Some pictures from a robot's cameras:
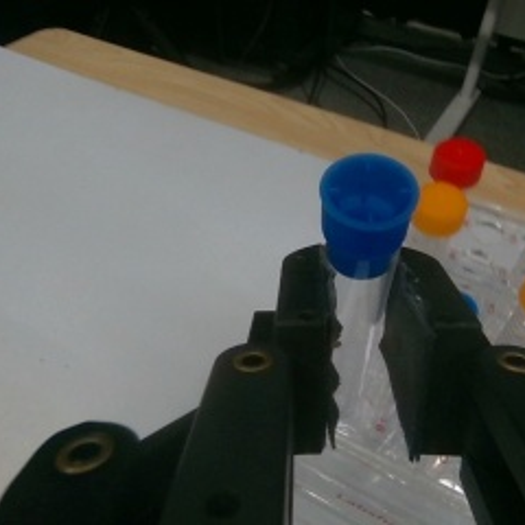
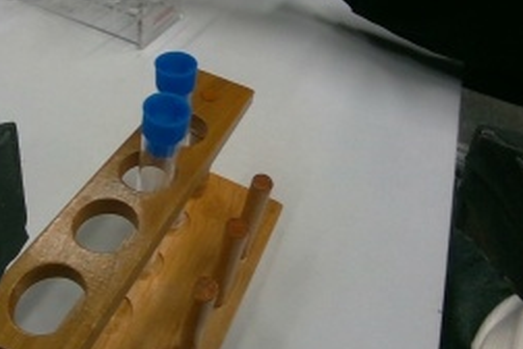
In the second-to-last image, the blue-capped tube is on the right.
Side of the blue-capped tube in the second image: left.
